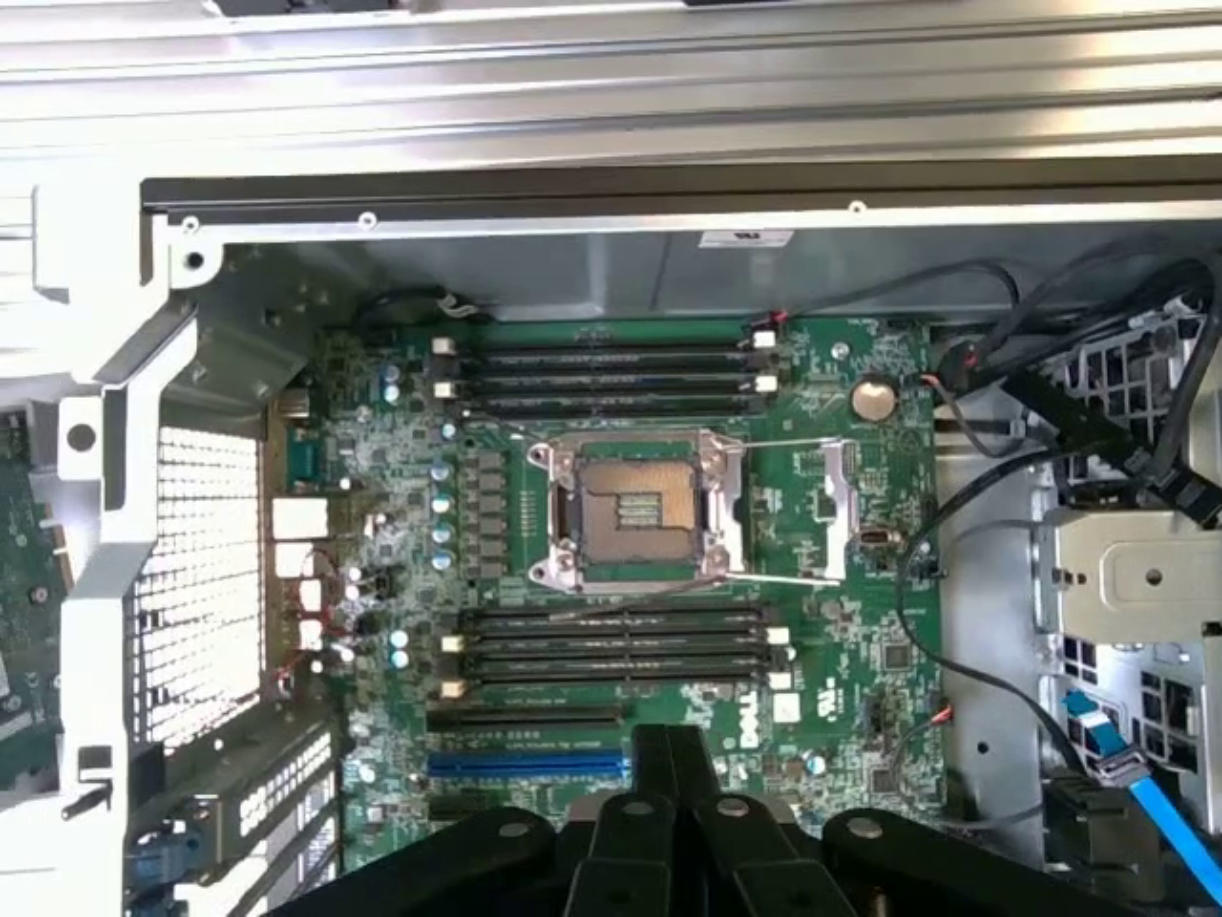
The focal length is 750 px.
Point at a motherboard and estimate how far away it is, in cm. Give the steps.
Position in the image: (600, 526)
Edge pixels: (285, 602), (897, 560)
Apparent size = √((897 - 285)² + (602 - 560)²) = 613 px
Real size ≈ 28.5 cm
Distance = focal length · real size / apparent size = 750 · 28.5 / 613 = 34.9 cm
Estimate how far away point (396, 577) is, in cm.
35.6
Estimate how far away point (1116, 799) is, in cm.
28.1
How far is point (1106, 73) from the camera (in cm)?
37.6
